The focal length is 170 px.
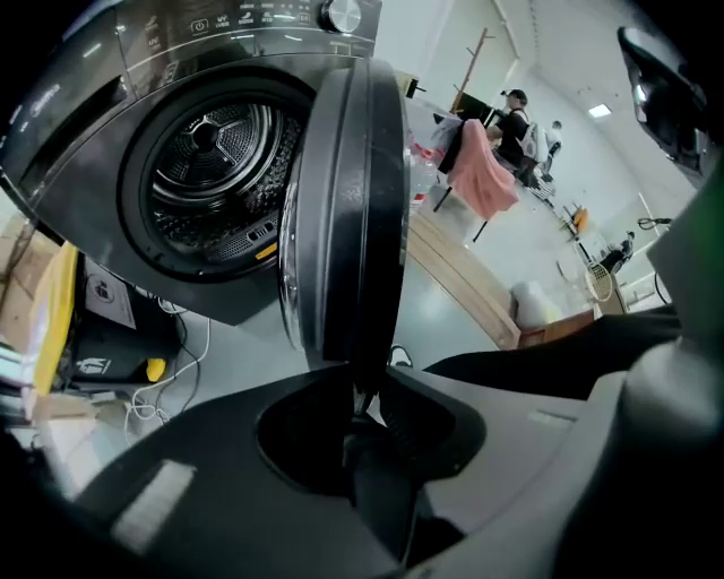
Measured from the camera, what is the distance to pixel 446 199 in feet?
4.57

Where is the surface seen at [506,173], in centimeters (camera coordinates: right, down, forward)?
(108.4, -86.3, 94.4)

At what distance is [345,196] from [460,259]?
3.821 ft

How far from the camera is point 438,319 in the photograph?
70.4cm

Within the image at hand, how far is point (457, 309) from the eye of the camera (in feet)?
2.49

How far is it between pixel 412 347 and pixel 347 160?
67.1 cm

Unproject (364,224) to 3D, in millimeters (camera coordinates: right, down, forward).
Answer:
(0, -25, 68)

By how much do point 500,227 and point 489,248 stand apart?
0.44m

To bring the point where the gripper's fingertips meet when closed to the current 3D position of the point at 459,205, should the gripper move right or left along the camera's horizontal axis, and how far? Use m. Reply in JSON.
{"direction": "right", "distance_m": 0.893}

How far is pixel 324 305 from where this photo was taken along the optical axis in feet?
0.27

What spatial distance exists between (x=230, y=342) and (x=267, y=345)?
0.14 m

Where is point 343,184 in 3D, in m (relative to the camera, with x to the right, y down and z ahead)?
(-0.009, -0.042, 0.064)

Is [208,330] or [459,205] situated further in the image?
[459,205]

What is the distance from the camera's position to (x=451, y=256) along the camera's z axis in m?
1.01

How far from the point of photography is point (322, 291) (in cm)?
7.9

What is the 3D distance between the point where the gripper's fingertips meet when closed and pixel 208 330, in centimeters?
70.4

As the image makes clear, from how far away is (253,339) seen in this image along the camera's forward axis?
0.55m

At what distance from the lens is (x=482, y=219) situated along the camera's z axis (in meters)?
1.43

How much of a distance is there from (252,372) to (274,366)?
82 mm

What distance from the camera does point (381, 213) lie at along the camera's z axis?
0.217 feet

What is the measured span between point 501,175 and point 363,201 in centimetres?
161.7
